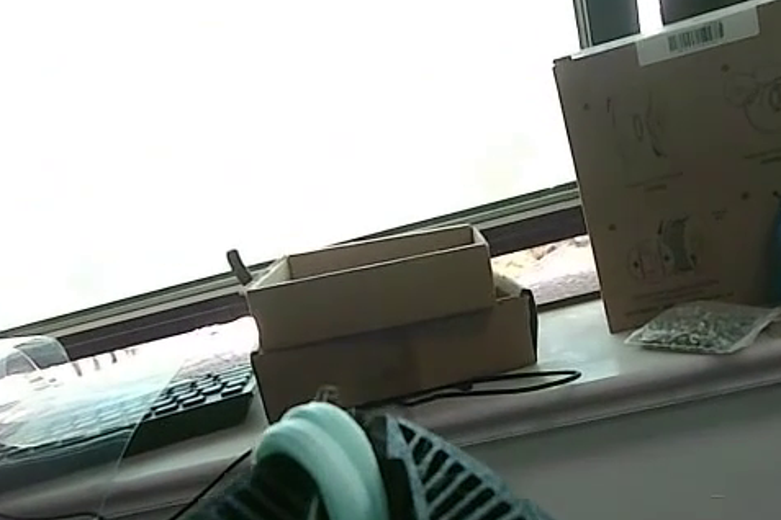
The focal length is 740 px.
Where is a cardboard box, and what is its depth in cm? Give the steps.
Position in the image: (699, 120)
Opposite edges: (710, 15), (770, 297)
Size in the image = √((770 - 710)² + (297 - 15)²) = 288 px
Real size ≈ 18.2 cm
Depth = focal length · real size / size in the image = 740 · 18.2 / 288 = 46.8 cm
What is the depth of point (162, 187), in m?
0.824
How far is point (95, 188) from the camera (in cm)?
82.5
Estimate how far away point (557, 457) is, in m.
0.452
